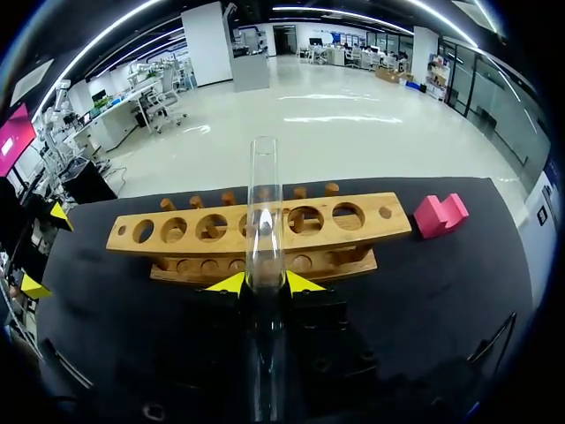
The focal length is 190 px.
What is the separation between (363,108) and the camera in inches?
91.29

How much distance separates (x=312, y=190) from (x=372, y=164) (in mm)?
1563

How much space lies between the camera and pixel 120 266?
180 mm

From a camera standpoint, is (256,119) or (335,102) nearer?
(256,119)

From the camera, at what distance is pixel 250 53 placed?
8.713 ft

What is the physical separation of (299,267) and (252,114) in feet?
8.11

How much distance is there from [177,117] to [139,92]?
0.88m

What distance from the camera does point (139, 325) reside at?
133 mm

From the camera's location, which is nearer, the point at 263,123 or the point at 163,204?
the point at 163,204

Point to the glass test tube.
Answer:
[265,204]

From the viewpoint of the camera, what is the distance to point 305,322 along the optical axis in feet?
0.22

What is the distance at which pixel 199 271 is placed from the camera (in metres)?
0.17

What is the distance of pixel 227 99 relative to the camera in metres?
2.85

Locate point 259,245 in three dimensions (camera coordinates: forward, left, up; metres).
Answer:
(0.092, 0.005, -0.020)

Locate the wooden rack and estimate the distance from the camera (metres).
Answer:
(393,229), 0.102 metres

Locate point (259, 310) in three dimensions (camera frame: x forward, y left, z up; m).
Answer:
(0.085, 0.006, -0.054)

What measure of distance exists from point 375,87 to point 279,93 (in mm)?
2472

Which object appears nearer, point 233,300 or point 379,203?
point 233,300

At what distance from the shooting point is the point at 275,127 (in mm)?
1977
